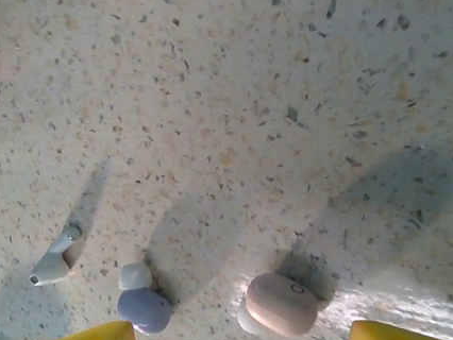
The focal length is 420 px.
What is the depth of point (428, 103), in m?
0.096
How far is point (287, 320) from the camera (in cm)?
11.5
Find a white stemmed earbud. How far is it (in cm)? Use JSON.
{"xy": [54, 267], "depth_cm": 18.3}
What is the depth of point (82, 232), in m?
0.180
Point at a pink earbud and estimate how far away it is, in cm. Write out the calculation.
Location: (284, 303)
Opposite edges: (243, 296), (315, 320)
Span in pixels = √((315 - 243)² + (320 - 296)²) = 76 px
Actual span ≈ 2.2 cm
Distance from the camera = focal length · actual span / span in pixels = 420 · 2.2 / 76 = 12.2 cm
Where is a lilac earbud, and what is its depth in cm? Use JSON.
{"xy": [144, 305], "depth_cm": 15.0}
